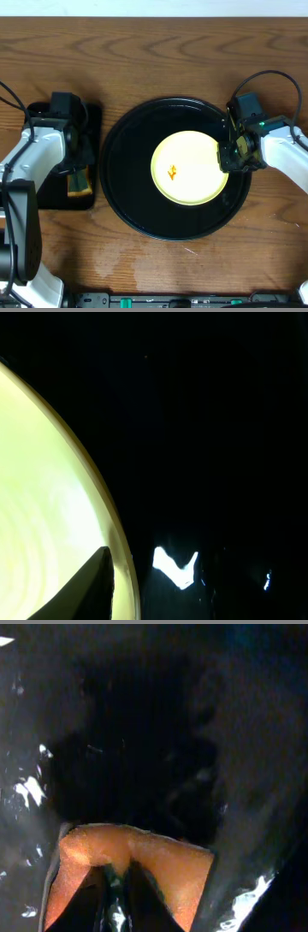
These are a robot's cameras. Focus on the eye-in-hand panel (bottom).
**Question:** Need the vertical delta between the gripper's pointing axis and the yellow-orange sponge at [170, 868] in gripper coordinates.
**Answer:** up 0.8 cm

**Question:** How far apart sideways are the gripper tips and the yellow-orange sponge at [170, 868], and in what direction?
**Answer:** right 1.8 cm

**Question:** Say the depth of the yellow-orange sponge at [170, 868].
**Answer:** 8.8 cm

